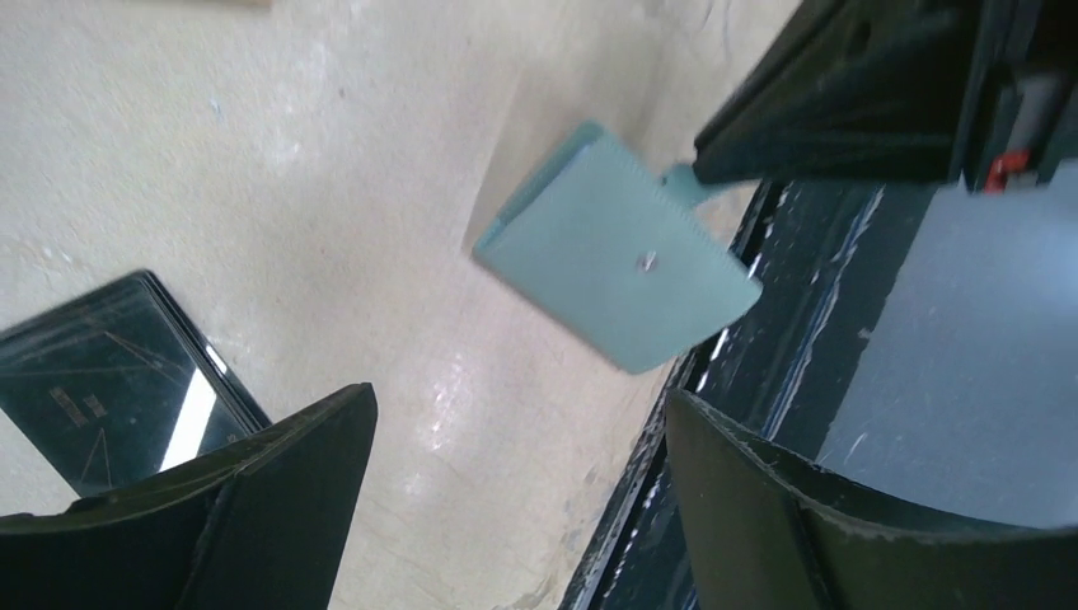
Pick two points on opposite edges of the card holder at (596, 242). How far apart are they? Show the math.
True size ≈ 10.9 cm
Edge pixels: (532, 175), (727, 324)
Apparent size = √((727 − 532)² + (324 − 175)²) = 245 px
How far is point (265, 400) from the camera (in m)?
0.218
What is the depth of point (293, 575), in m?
0.098
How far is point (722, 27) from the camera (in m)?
0.273
